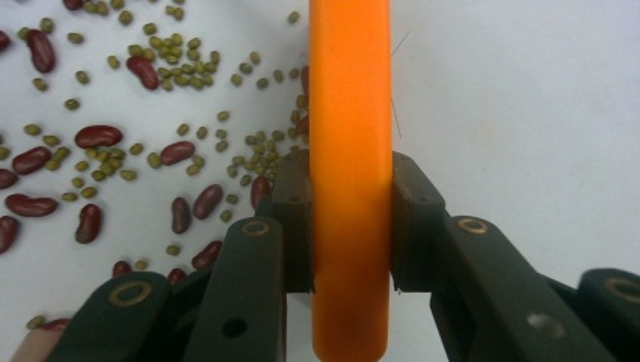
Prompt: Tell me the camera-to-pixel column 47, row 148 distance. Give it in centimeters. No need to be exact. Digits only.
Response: 13

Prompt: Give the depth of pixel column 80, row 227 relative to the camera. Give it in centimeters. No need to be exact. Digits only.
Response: 13

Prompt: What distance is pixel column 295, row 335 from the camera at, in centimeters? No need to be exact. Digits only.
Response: 15

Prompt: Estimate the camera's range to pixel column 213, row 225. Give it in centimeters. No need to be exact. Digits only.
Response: 14

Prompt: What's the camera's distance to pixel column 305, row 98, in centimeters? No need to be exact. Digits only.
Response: 15

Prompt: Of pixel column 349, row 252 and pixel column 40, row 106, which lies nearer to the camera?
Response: pixel column 349, row 252

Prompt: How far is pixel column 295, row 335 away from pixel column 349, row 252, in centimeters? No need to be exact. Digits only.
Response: 10

